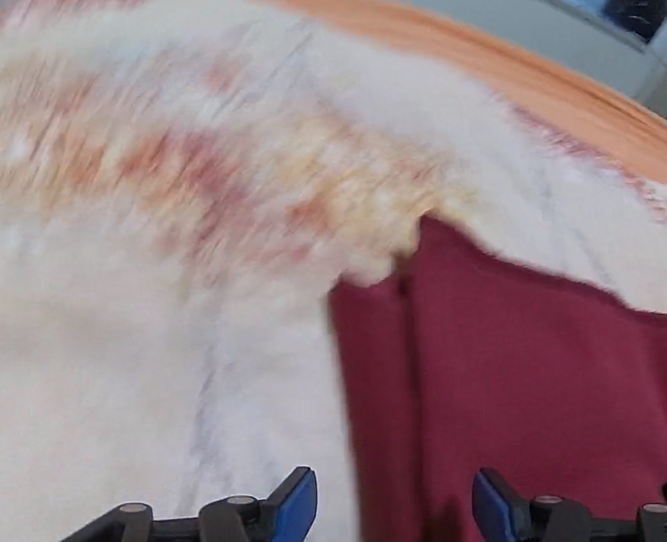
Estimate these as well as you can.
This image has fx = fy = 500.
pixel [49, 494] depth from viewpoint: 5 inches
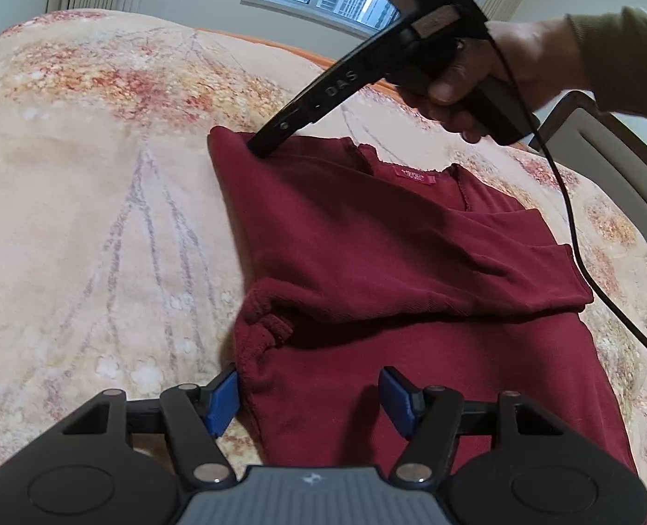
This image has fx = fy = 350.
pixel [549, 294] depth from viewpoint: 13 inches
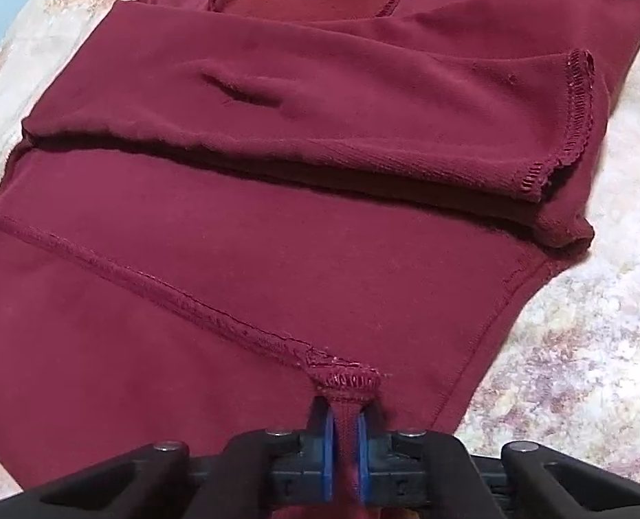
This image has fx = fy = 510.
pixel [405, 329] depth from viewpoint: 7 inches
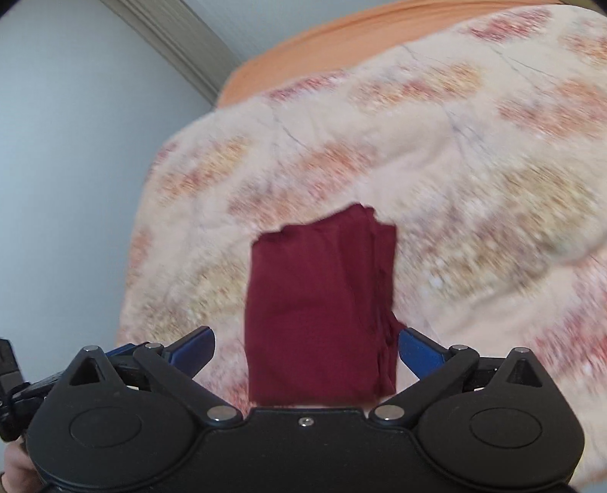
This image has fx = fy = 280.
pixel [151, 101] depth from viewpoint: 71 inches
